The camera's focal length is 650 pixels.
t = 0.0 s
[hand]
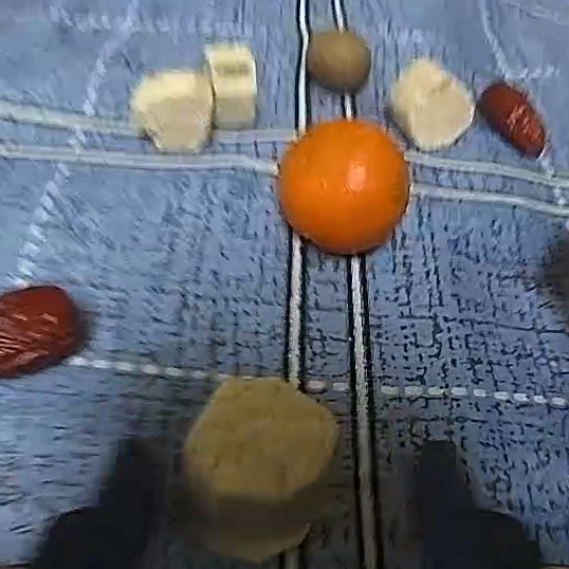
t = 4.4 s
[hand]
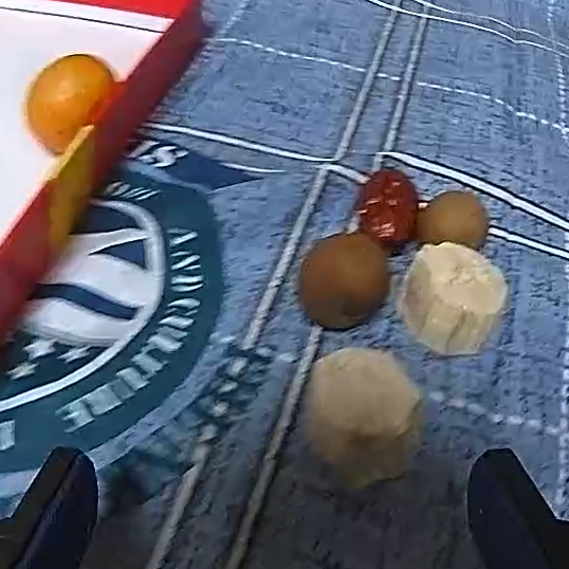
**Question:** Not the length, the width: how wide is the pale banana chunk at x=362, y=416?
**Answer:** About 27 mm.

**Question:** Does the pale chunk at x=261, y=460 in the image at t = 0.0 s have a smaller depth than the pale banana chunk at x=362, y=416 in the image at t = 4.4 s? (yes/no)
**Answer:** Yes.

